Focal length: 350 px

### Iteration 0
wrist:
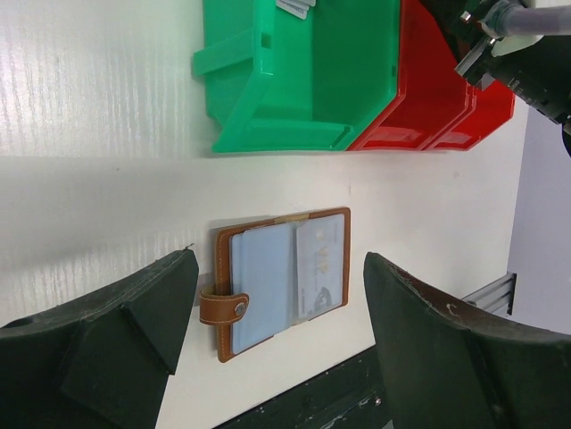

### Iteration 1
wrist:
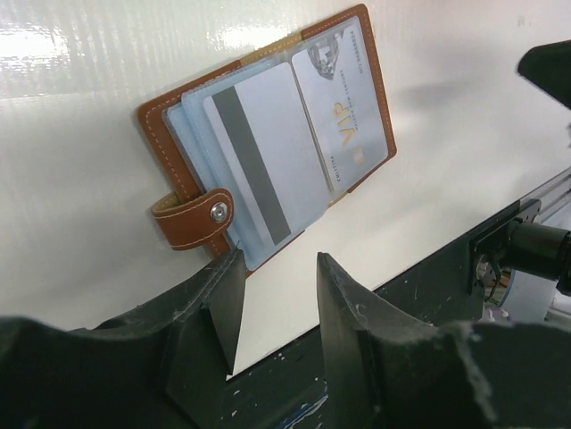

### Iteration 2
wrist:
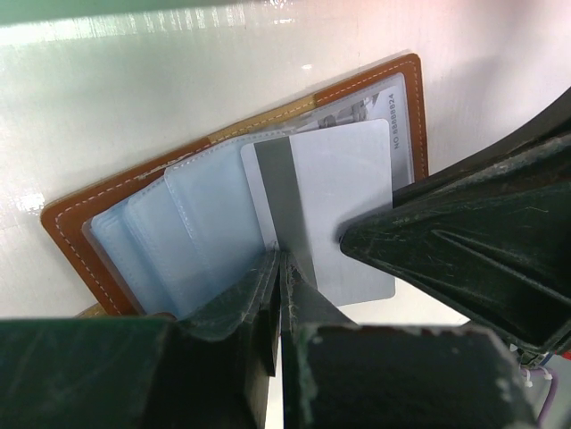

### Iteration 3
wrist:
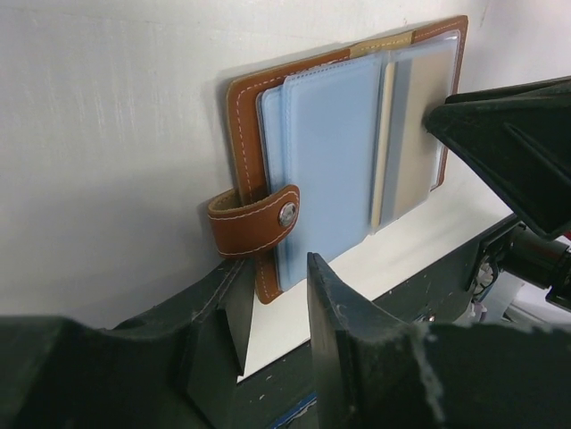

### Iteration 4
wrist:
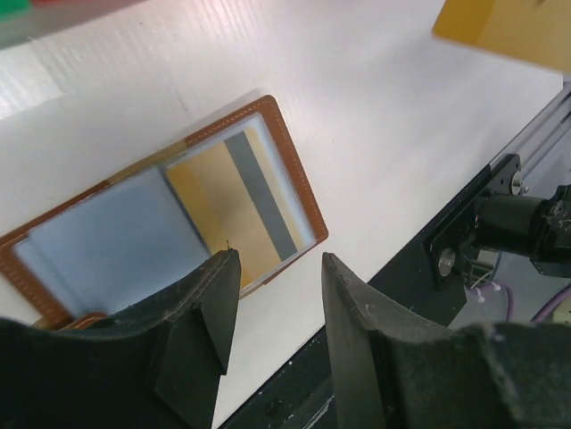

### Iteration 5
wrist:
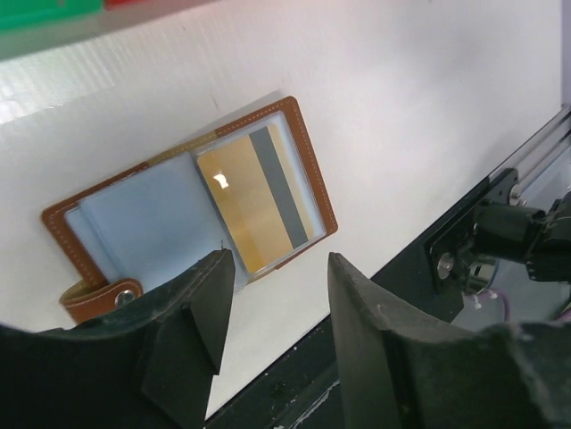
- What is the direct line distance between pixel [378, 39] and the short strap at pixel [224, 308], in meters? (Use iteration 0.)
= 0.216
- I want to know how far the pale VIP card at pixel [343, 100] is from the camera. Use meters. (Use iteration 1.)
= 0.213
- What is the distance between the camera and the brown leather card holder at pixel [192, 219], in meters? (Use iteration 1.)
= 0.155
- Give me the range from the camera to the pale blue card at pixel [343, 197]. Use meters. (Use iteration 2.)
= 0.145
